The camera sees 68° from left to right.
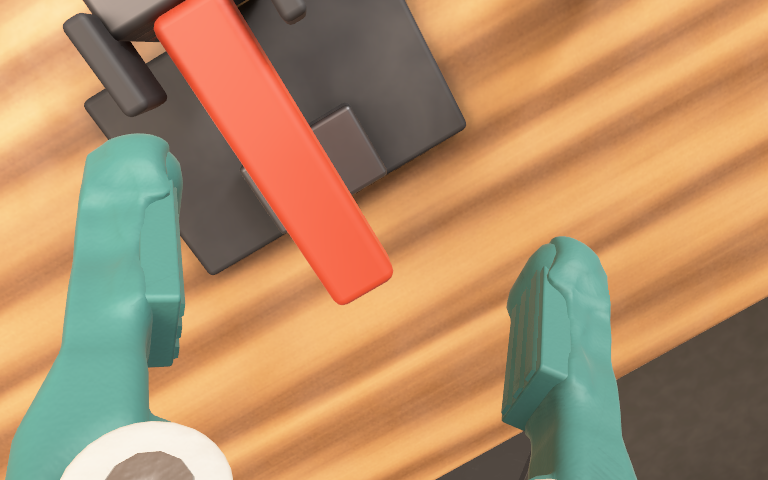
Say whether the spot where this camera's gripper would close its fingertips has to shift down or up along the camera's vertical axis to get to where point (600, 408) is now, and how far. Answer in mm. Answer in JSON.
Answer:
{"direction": "down", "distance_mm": 30}

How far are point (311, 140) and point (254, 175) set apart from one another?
0.087 ft

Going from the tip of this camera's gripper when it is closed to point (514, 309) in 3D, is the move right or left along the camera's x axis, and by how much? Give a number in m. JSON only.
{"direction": "right", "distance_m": 0.034}

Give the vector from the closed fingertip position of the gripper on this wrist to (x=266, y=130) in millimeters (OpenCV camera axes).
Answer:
(-40, -40, 98)

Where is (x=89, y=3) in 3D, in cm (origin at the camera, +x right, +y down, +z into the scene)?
(-10.4, -8.3, 20.2)

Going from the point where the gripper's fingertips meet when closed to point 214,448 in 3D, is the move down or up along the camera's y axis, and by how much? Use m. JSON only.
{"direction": "down", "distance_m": 0.026}

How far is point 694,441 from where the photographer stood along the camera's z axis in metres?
1.443

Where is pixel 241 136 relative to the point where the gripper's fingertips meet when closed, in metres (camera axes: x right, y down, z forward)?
(-0.050, -0.037, 0.097)

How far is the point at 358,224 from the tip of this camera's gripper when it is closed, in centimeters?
11.5

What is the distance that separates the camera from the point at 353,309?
1.252 ft

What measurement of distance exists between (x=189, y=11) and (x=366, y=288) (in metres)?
0.127

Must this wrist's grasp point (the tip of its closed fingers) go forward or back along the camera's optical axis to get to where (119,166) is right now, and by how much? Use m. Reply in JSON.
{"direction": "back", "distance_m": 0.026}

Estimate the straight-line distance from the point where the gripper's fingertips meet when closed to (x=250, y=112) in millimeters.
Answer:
115

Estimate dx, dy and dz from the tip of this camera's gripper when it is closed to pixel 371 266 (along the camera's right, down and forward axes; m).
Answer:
(0.000, 0.014, 0.121)

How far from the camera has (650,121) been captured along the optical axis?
36.6cm

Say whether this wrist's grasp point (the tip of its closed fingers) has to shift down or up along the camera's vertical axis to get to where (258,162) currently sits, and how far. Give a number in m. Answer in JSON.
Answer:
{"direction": "up", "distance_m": 0.028}

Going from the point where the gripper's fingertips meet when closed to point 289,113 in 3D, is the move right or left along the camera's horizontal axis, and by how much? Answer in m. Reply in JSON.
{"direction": "left", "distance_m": 0.031}

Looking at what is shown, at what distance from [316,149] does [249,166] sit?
2.7 centimetres

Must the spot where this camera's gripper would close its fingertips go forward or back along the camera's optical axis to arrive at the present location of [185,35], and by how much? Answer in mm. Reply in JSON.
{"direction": "forward", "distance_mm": 84}

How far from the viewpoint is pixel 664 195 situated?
38.4 cm
